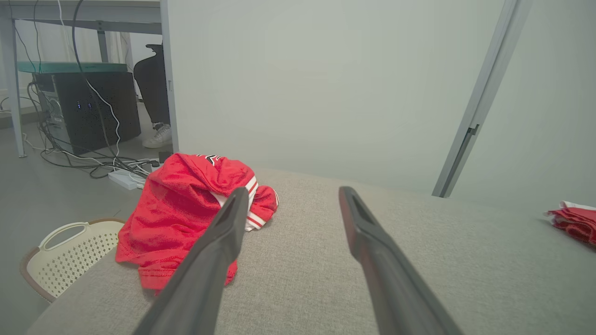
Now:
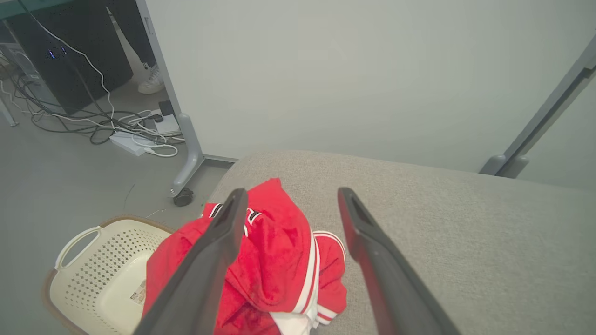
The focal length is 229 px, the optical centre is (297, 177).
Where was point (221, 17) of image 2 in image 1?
[223, 84]
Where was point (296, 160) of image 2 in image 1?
[260, 168]
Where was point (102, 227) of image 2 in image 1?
[90, 224]
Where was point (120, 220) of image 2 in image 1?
[107, 221]
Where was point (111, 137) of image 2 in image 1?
[109, 174]
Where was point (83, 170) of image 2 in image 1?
[76, 195]
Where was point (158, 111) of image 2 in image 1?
[156, 159]
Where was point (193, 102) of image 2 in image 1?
[191, 142]
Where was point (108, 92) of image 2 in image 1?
[118, 140]
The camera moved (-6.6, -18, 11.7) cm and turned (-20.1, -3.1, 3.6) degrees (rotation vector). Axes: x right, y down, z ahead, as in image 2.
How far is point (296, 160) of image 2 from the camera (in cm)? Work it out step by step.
In image 1: (260, 168)
Lens distortion: small
Without the rotation = (260, 168) rotated by (20.1, 3.1, -3.6) degrees = (267, 86)
Parallax in y = 86 - 160 = -74 px
Pixels from centre = 86 - 177 = -91 px
Depth = (focal length × move down - pixels from centre × move ahead) / parallax = (229 × (-18) - (-91) × 11.7) / (-74) = (-4122 - (-1064.7)) / (-74) = -3057.3 / (-74) = 41.3 cm
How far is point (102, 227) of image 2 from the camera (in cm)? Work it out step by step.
In image 1: (90, 224)
Lens distortion: too large to triangulate
Estimated depth ≈ 53.9 cm
